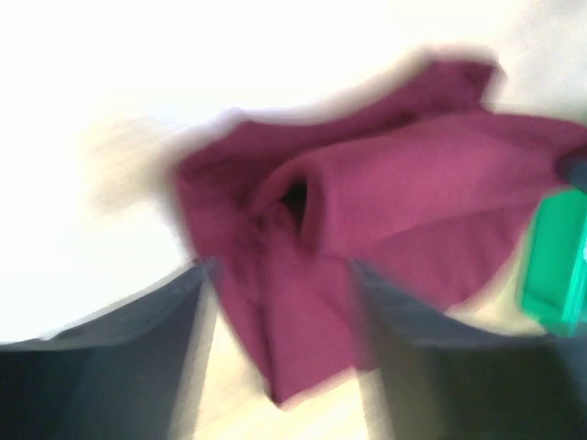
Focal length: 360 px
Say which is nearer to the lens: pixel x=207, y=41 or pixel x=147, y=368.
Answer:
Pixel x=147, y=368.
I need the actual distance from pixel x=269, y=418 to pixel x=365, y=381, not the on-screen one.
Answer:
0.224 meters.
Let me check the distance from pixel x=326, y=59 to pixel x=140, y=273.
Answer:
0.177 meters.
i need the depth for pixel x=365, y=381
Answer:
0.109 meters.
